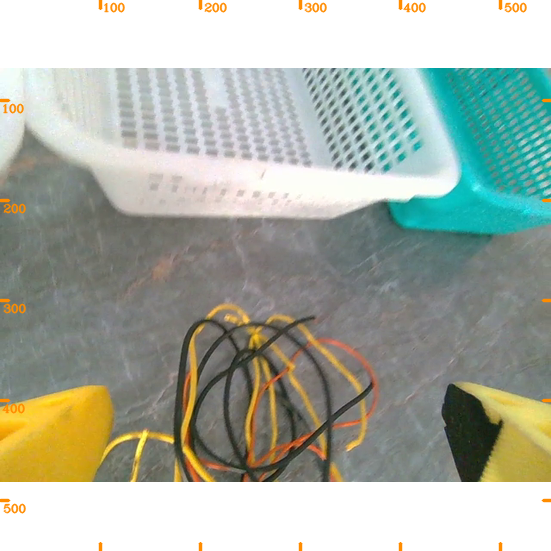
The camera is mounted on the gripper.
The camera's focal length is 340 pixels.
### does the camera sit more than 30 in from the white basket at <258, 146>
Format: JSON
{"answer": false}

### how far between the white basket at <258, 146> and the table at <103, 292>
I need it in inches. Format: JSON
{"answer_in": 7.2}

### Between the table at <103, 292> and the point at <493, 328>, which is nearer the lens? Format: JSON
{"answer": "table at <103, 292>"}

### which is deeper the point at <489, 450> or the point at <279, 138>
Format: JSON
{"answer": "point at <279, 138>"}

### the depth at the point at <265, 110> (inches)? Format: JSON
{"answer_in": 12.9}

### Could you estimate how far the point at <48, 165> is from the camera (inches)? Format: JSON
{"answer_in": 8.9}

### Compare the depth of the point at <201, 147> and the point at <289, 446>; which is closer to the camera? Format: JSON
{"answer": "point at <289, 446>"}

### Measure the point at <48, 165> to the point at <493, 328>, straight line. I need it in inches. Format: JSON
{"answer_in": 17.0}

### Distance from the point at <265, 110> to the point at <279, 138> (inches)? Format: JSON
{"answer_in": 1.3}

